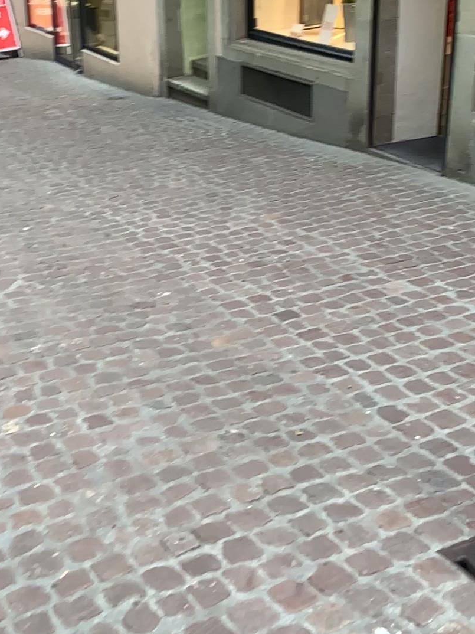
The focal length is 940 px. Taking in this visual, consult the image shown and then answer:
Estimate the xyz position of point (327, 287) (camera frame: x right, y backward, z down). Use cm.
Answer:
(39, -414, -13)

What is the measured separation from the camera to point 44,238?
16.0 feet

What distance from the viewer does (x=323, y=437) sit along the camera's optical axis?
117 inches

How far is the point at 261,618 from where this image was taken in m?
2.22

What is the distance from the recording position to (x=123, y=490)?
8.85 ft

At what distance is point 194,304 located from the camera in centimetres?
402

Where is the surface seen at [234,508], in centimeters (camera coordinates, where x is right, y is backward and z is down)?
(-1, -262, 52)

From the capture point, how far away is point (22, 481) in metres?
2.74

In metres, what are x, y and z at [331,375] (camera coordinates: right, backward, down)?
(0.33, -3.36, 0.20)

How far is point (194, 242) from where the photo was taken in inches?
187

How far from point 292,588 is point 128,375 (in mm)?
1271

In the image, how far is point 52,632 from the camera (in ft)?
7.14

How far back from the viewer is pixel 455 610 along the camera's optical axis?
7.39 feet
